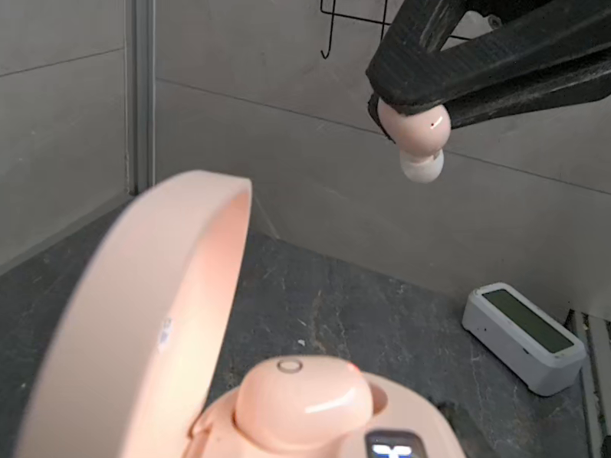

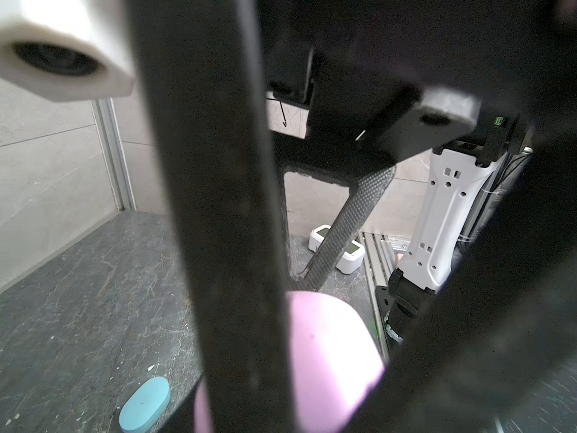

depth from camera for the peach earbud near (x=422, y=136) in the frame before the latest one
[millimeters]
From the look of it, the peach earbud near (x=422, y=136) in the frame before the latest one is 131 mm from the camera.

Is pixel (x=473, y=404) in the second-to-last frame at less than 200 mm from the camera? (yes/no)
no

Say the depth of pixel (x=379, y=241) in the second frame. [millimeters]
The camera sees pixel (x=379, y=241) in the second frame at a depth of 707 mm.

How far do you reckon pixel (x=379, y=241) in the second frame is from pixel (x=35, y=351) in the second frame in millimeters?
A straight line from pixel (x=379, y=241) in the second frame to pixel (x=35, y=351) in the second frame would be 738 mm long.

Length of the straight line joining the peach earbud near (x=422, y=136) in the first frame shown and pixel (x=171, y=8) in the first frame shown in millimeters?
distance from the peach earbud near (x=422, y=136) in the first frame shown to pixel (x=171, y=8) in the first frame shown is roughly 770 mm

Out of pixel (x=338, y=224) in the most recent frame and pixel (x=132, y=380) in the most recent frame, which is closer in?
Of pixel (x=338, y=224) in the most recent frame and pixel (x=132, y=380) in the most recent frame, the shallower in depth is pixel (x=338, y=224) in the most recent frame.

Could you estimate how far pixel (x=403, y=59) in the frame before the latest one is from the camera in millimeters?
The camera is separated from pixel (x=403, y=59) in the frame before the latest one by 129 mm.

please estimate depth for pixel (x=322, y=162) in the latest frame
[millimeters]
Measured from the camera, pixel (x=322, y=162) in the latest frame is 110 mm away.

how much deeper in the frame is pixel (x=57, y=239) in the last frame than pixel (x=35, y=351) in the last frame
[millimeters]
The distance from the camera to pixel (x=57, y=239) in the last frame exceeds that to pixel (x=35, y=351) in the last frame by 203 mm.

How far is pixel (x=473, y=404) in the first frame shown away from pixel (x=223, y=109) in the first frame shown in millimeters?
Pixel (x=473, y=404) in the first frame shown and pixel (x=223, y=109) in the first frame shown are 544 mm apart.

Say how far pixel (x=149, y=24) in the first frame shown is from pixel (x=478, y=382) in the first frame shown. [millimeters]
Pixel (x=149, y=24) in the first frame shown and pixel (x=478, y=382) in the first frame shown sit about 687 mm from each other.

